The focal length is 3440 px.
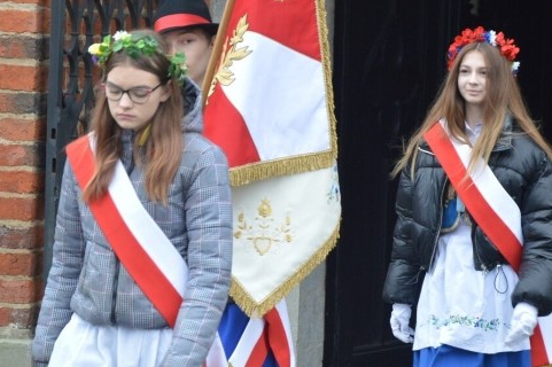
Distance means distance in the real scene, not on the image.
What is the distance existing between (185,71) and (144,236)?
24.0 inches

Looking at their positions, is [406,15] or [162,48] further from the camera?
[406,15]

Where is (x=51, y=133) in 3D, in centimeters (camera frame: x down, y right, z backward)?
(-18, -79, -1216)

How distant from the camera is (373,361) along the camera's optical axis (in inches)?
604

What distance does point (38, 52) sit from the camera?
482 inches

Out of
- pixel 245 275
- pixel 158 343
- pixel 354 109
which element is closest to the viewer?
pixel 158 343

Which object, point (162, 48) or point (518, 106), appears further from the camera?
point (518, 106)

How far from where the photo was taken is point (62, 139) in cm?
1220

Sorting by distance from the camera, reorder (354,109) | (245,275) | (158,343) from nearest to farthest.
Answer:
1. (158,343)
2. (245,275)
3. (354,109)

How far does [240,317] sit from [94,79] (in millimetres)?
2457

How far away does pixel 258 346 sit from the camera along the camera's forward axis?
421 inches

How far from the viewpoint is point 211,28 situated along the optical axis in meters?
11.3

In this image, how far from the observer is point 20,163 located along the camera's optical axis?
1228 centimetres

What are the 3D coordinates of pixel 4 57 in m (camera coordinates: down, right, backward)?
(-0.45, -0.97, -12.28)

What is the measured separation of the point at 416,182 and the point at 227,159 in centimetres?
156

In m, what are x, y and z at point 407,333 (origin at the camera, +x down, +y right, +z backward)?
(0.50, 0.44, -11.51)

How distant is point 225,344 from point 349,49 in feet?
14.2

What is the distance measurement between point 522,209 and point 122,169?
8.68ft

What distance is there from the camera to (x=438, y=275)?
442 inches

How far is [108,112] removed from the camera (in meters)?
8.97

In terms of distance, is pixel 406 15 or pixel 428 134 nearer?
pixel 428 134

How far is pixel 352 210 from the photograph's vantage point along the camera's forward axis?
1504 centimetres

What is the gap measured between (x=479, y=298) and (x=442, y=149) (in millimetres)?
550
